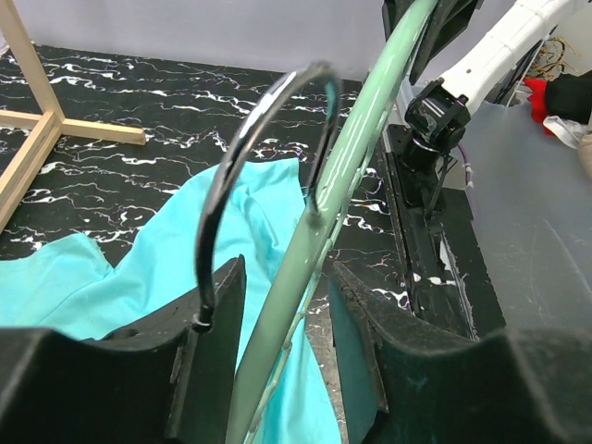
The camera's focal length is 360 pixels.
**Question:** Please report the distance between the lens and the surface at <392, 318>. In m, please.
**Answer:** 0.087 m

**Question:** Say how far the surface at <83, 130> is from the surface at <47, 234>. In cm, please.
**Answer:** 18.9 cm

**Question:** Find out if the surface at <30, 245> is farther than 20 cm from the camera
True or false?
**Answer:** true

